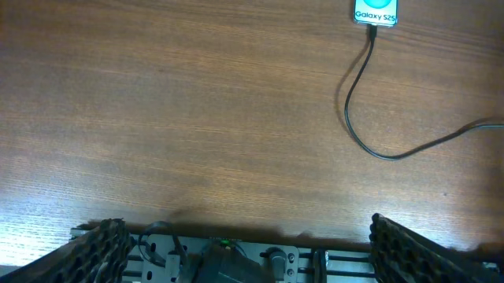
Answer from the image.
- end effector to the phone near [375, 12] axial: 15 inches.
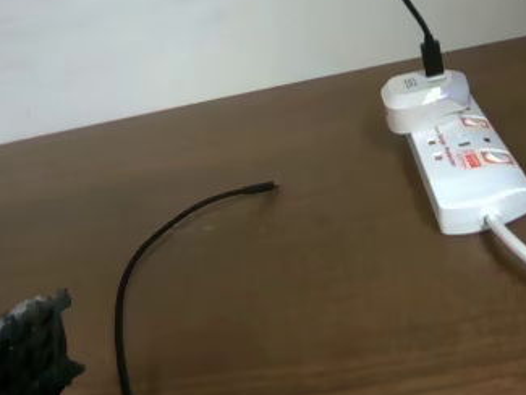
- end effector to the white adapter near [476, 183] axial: 9 inches.
